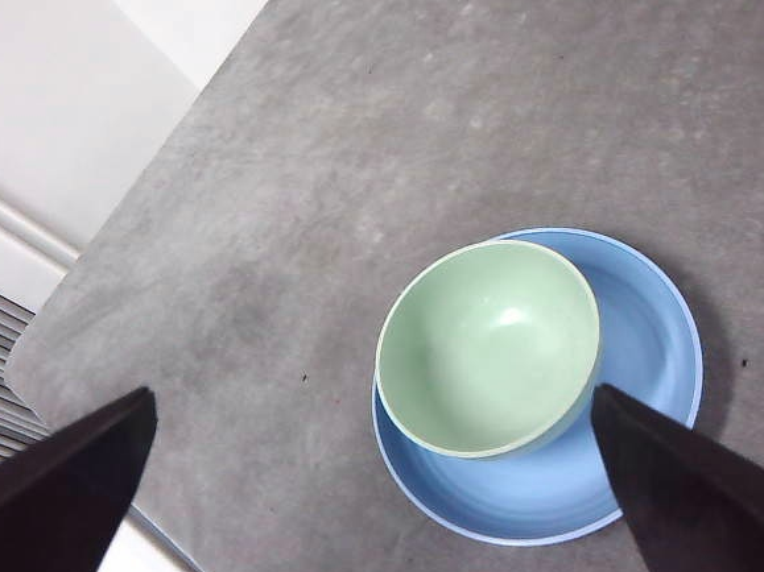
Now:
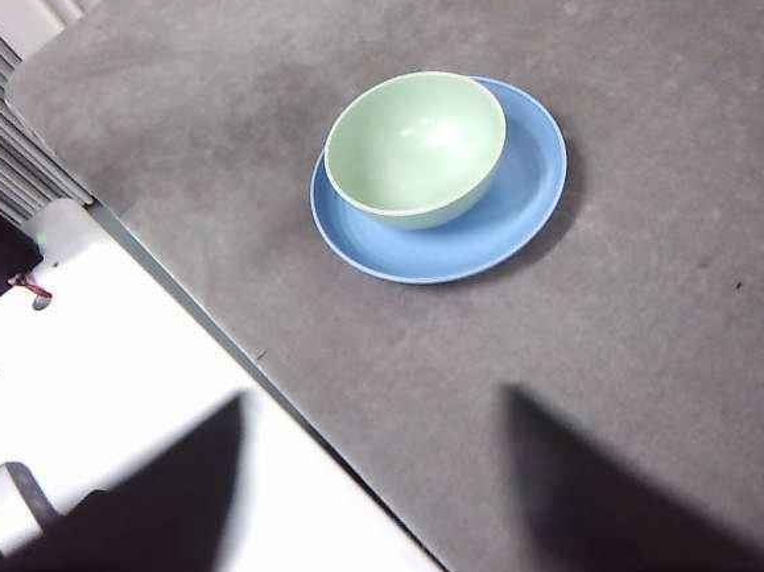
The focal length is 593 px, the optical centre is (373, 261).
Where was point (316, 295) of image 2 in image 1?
[299, 512]
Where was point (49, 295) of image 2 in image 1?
out of view
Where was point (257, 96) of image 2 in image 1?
[215, 307]
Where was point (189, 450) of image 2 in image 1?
on the gripper
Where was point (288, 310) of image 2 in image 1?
[275, 538]
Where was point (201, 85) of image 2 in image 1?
[164, 312]
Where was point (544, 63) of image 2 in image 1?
[466, 184]
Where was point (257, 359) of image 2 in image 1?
out of view
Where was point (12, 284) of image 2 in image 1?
out of view
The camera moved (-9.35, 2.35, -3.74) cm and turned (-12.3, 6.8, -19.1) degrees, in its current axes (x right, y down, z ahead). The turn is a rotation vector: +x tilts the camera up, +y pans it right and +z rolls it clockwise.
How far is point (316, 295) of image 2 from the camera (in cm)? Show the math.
Same point in image 1: (299, 512)
Lens distortion: small
Corrected for the turn = (299, 512) rotated by (12.3, -6.8, 19.1) degrees = (178, 332)
Shift in x = 178 - 316 = -138 px
Pixels from centre = 178 - 373 = -195 px
Depth = (focal length · move right - pixels from centre · move ahead) / shift = (593 · (-9.35) - (-195) · (-3.74)) / (-138) = (-5544.55 - 729.3) / (-138) = -6273.85 / (-138) = 45.5 cm
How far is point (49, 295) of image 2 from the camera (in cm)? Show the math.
Same point in image 1: out of view, so can't triangulate
Depth ≈ 52.5 cm
